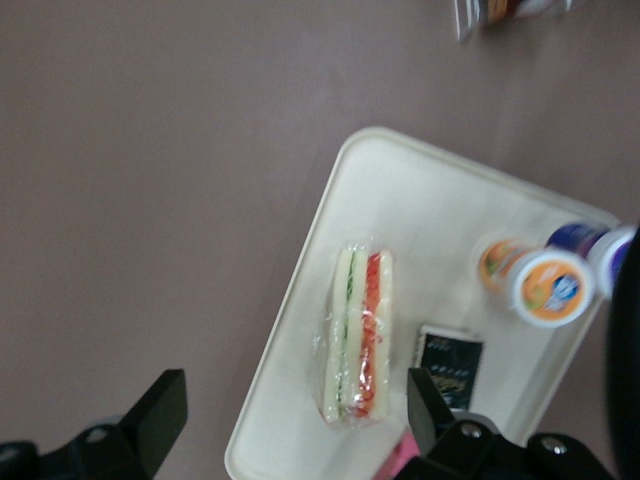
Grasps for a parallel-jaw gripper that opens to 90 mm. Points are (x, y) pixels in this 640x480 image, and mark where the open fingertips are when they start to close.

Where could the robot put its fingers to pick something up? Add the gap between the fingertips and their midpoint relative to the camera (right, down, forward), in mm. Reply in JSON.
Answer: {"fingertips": [[317, 332], [401, 339]], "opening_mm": 74, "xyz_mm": [31, 84, 338]}

